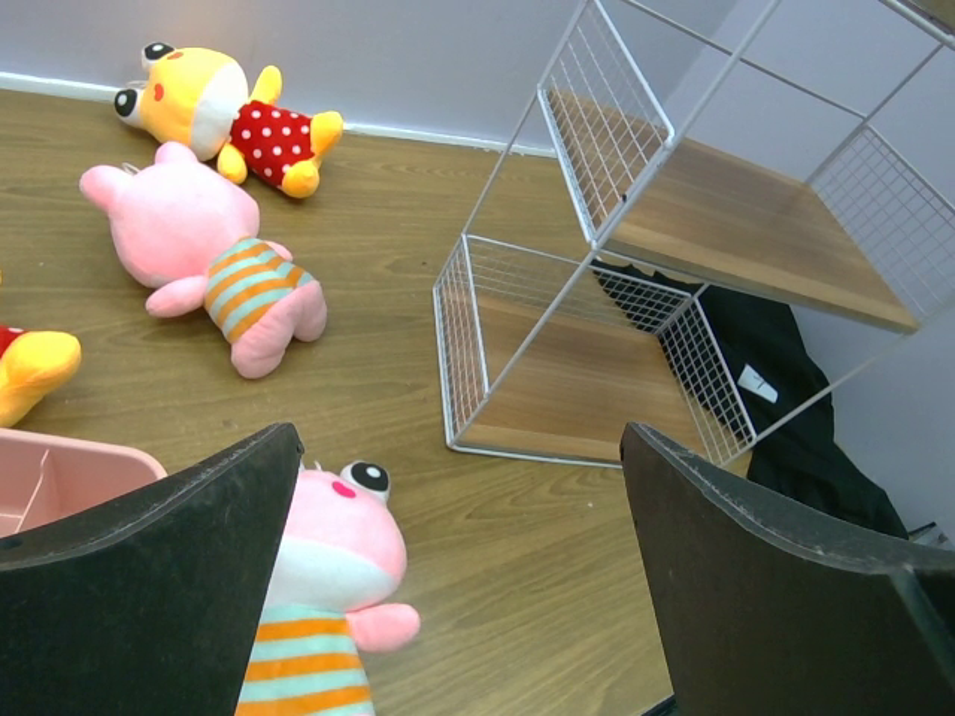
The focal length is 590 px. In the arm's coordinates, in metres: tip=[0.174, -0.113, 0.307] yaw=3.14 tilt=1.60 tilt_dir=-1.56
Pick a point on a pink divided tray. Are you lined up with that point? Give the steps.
Pink divided tray: pixel (54, 478)
Spot straight below the gripper: (295, 664)
Error right in the picture ≈ -0.149 m
Error up in the picture ≈ 0.083 m
Picture right, in the arm's axes = (cos(yaw), sin(yaw)) = (cos(3.14), sin(3.14)) = (-1.000, 0.002)
Picture up, in the arm's axes = (-sin(yaw), cos(yaw)) = (-0.002, -1.000)
Move = error right × picture right + error up × picture up = -0.149 × (-1.000, 0.002) + 0.083 × (-0.002, -1.000) = (0.149, -0.083) m
Goal = tip + move = (0.174, -0.113) + (0.149, -0.083) = (0.323, -0.196) m
Distance to move = √(0.149² + (-0.083)²) = 0.171 m
Lined up (within 0.02 m)? 0.171 ≥ 0.02, so no
